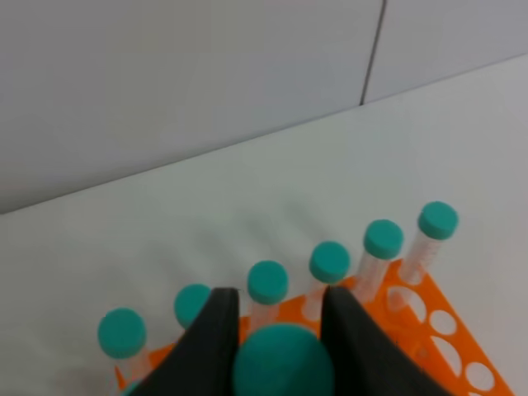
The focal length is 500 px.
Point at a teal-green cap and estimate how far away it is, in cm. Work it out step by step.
Location: (268, 276)
Edges: (267, 261), (267, 304)
Apparent size = 304 − 261 = 43 px
Physical size ≈ 2.2 cm
Distance = focal length × physical size ÷ apparent size = 500 × 2.2 ÷ 43 = 25.6 cm
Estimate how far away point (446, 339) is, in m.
0.300
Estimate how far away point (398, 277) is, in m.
0.316
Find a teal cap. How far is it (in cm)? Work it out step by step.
Location: (439, 218)
Edges: (420, 213), (454, 228)
Apparent size = √((454 − 420)² + (228 − 213)²) = 37 px
Physical size ≈ 1.9 cm
Distance = focal length × physical size ÷ apparent size = 500 × 1.9 ÷ 37 = 25.7 cm
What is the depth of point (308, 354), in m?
0.102
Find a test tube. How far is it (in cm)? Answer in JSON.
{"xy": [331, 257], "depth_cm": 25.4}
